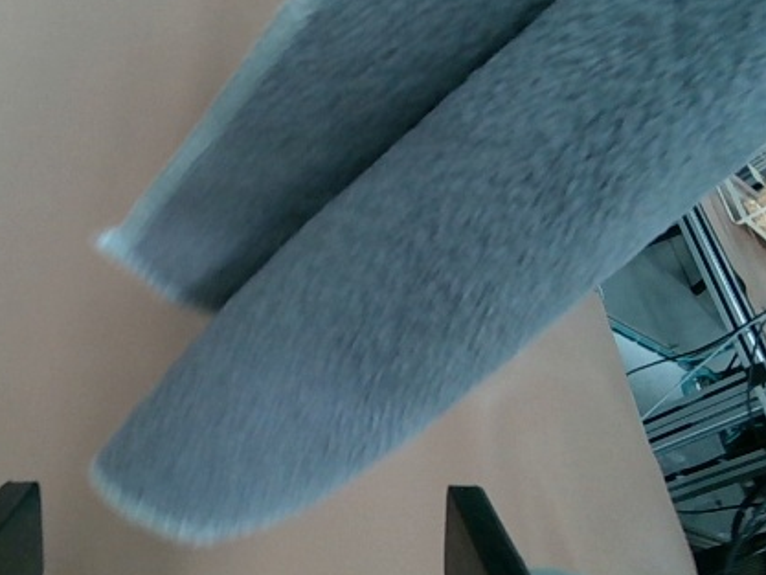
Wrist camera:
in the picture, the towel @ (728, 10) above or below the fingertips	Above.
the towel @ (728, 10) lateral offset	Right by 8.5 cm.
